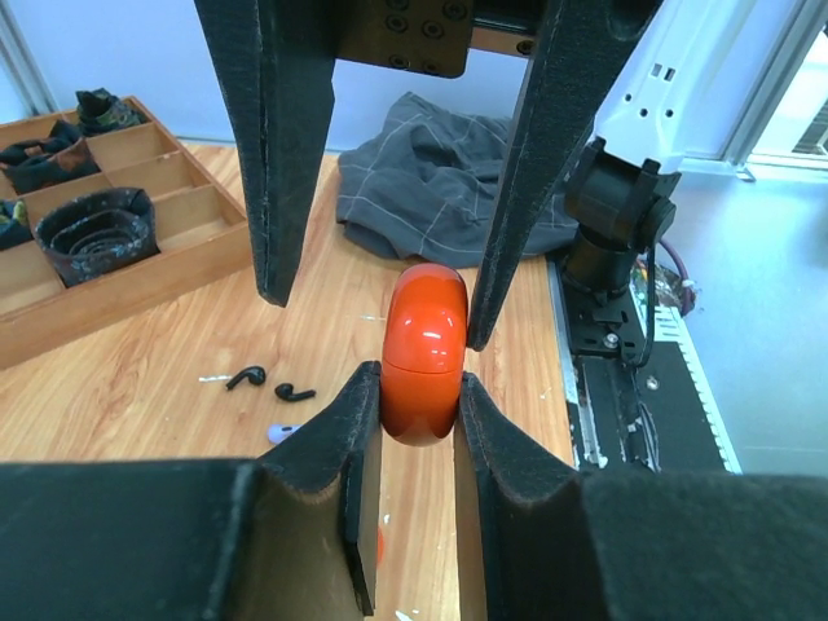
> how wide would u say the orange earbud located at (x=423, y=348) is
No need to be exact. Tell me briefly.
Just about 2 cm.
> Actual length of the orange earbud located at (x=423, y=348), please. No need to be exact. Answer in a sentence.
My estimate is 5 cm.
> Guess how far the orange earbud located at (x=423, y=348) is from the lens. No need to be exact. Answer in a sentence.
The depth is 12 cm.
